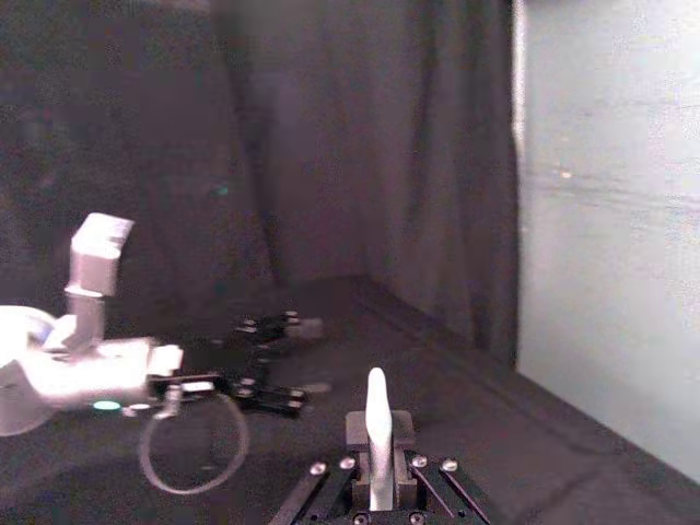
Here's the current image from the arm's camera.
The camera's distance to the surface at (32, 98) comes out to 66 cm.
From the lens, the surface at (209, 35) is about 70 cm away.
The surface at (125, 159) has a depth from the camera of 72 cm.
Measured from the camera, the surface at (632, 260) is 67 cm away.
